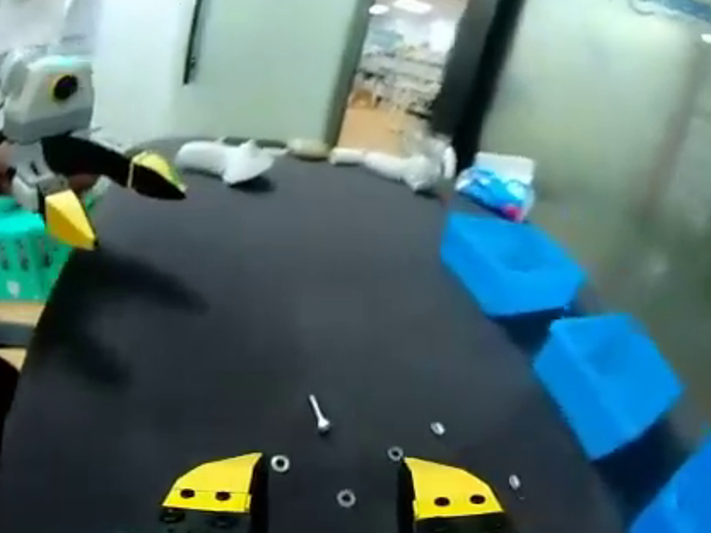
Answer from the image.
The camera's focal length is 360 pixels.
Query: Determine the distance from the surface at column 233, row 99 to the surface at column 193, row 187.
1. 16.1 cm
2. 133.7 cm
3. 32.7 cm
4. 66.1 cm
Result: 2
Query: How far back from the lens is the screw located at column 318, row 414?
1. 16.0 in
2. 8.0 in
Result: 2
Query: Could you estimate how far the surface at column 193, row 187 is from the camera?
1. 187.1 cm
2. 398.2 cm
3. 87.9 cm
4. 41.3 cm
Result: 4
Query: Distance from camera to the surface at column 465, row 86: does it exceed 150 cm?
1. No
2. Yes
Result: 1
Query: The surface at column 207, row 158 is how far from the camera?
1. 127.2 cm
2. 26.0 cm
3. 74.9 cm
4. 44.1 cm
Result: 4
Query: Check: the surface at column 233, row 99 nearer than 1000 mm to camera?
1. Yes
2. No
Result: 2
